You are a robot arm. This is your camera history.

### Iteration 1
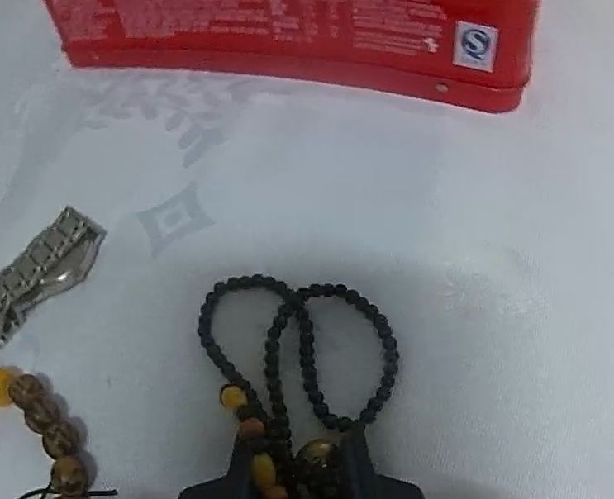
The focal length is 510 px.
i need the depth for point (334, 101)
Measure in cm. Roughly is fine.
Depth: 21 centimetres.

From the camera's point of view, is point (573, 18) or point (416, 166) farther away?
Point (573, 18) is the farther one.

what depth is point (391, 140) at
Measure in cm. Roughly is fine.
Around 19 centimetres.

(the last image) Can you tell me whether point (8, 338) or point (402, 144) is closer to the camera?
point (8, 338)


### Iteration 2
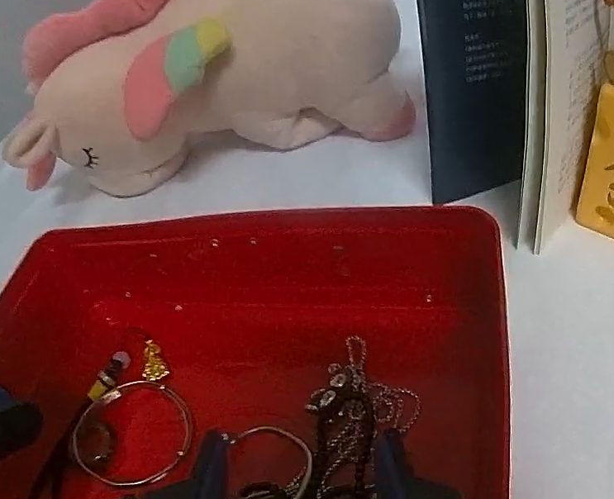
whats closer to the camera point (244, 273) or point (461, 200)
The closer one is point (244, 273).


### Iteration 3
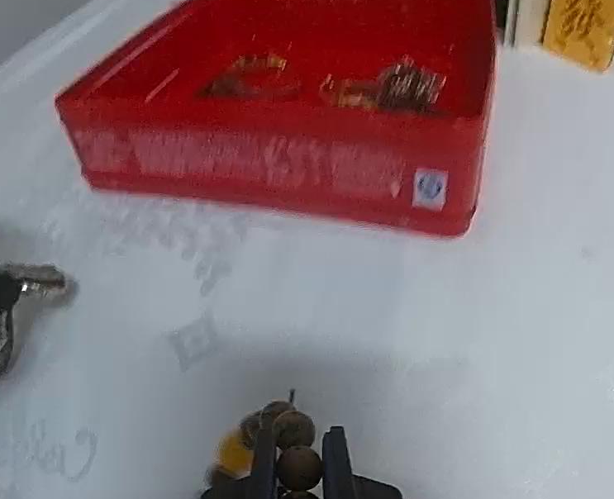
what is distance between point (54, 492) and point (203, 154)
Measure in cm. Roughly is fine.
About 18 centimetres apart.

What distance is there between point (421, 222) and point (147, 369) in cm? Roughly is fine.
Roughly 15 centimetres in a straight line.

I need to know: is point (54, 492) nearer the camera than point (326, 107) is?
yes

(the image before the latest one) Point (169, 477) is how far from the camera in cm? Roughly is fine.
About 21 centimetres.

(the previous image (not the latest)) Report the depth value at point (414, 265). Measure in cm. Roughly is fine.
Depth: 23 centimetres.

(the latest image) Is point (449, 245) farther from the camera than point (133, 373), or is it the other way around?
Point (449, 245) is more distant.

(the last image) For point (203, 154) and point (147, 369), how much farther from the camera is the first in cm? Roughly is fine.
That's about 5 centimetres.

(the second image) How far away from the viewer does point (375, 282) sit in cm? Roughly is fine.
Its depth is about 24 centimetres.

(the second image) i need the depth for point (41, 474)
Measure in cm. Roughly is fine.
Looks like 23 centimetres.

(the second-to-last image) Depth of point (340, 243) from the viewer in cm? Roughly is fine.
About 23 centimetres from the camera.

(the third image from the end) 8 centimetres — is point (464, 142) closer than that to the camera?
no

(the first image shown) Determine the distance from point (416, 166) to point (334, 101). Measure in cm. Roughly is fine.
That's roughly 5 centimetres.

